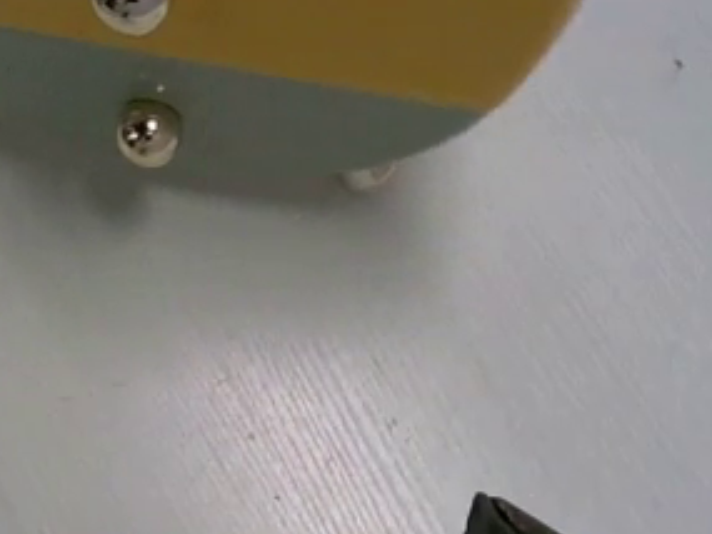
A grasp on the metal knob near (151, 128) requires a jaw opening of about 2 centimetres.
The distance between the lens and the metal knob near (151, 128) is 32 centimetres.
